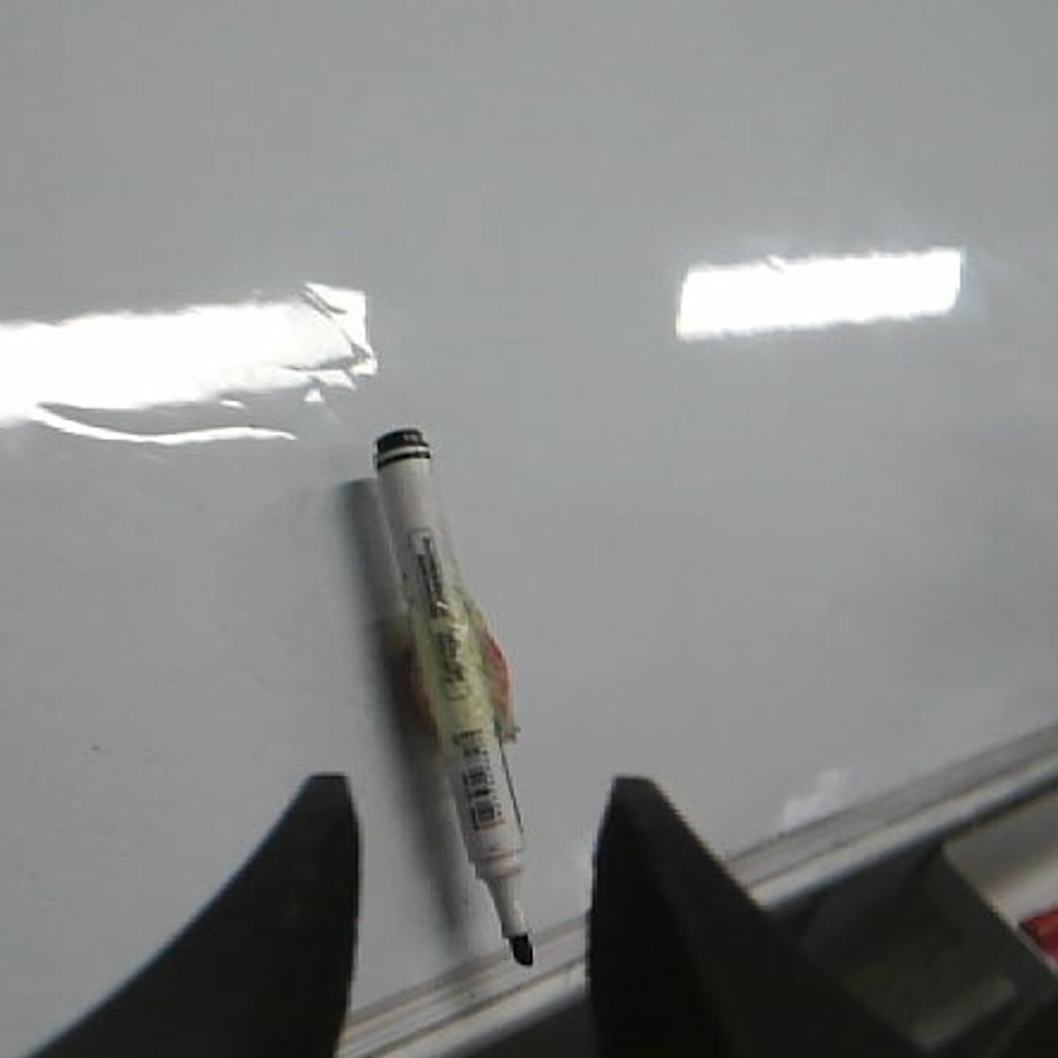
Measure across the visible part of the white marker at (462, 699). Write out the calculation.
Real size ≈ 14.4 cm
Endpoints: (397, 430), (526, 964)
Size in pixels = √((526 - 397)² + (964 - 430)²) = 549 px
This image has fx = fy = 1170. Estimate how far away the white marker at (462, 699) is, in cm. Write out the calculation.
Depth = focal length × real size / size in pixels = 1170 × 14.4 / 549 = 30.7 cm
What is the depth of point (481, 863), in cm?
29.8
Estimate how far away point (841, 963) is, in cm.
71.8
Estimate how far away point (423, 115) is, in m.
0.384
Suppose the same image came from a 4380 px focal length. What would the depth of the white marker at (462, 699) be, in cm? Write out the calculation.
Depth = focal length × real size / size in pixels = 4380 × 14.4 / 549 = 114.9 cm
